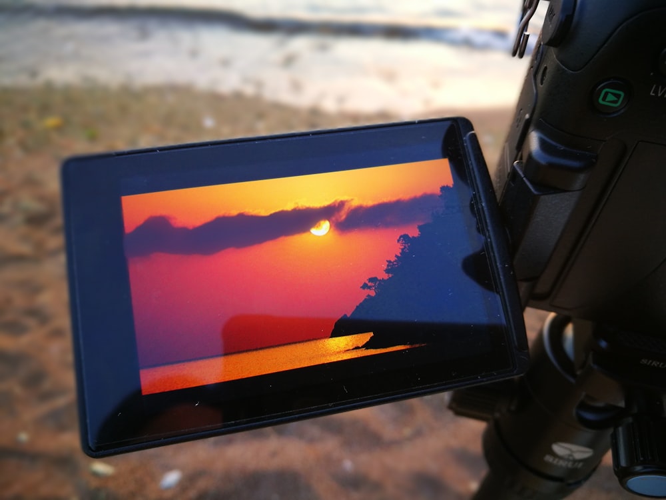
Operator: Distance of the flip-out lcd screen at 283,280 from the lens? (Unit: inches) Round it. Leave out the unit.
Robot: 6
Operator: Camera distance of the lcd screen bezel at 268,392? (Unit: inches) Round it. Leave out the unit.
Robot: 6
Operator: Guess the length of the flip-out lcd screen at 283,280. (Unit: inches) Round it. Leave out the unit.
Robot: 3
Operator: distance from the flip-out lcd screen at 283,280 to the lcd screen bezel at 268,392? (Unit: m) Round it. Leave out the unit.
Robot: 0.02
